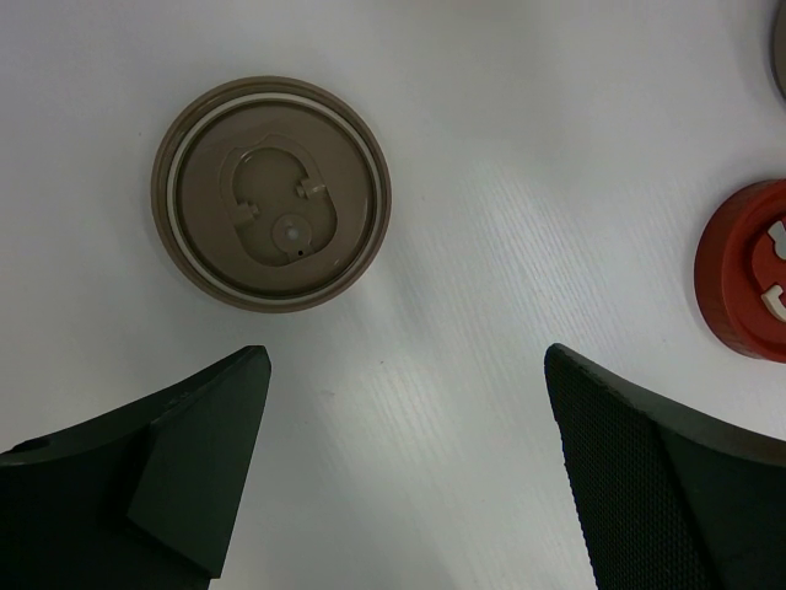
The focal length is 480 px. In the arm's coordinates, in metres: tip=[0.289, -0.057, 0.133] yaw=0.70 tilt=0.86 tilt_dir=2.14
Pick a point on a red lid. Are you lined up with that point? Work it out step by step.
Red lid: at (741, 257)
Where the gripper would land if lowered straight down: (372, 325)
Offset right in the picture ~ 0.221 m
Offset up in the picture ~ 0.037 m
Picture right, in the arm's axes = (cos(yaw), sin(yaw)) = (cos(0.70), sin(0.70)) = (0.765, 0.644)
Picture up, in the arm's axes = (-sin(yaw), cos(yaw)) = (-0.644, 0.765)
Move = offset right * picture right + offset up * picture up = 0.221 * (0.765, 0.644) + 0.037 * (-0.644, 0.765) = (0.145, 0.171) m
Target = tip + move = (0.289, -0.057) + (0.145, 0.171) = (0.434, 0.114) m
Length of the move = sqrt(0.145**2 + 0.171**2) = 0.224 m
Lined up (within 0.02 m)? 0.224 >= 0.02, so no
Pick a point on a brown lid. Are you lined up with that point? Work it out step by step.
Brown lid: at (272, 181)
Where the gripper would land if lowered straight down: (372, 325)
Offset right in the picture ~ -0.052 m
Offset up in the picture ~ 0.076 m
Picture right, in the arm's axes = (cos(yaw), sin(yaw)) = (cos(0.70), sin(0.70)) = (0.765, 0.644)
Picture up, in the arm's axes = (-sin(yaw), cos(yaw)) = (-0.644, 0.765)
Move = offset right * picture right + offset up * picture up = -0.052 * (0.765, 0.644) + 0.076 * (-0.644, 0.765) = (-0.089, 0.025) m
Target = tip + move = (0.289, -0.057) + (-0.089, 0.025) = (0.200, -0.032) m
Length of the move = sqrt((-0.089)**2 + 0.025**2) = 0.092 m
Lined up (within 0.02 m)? 0.092 >= 0.02, so no
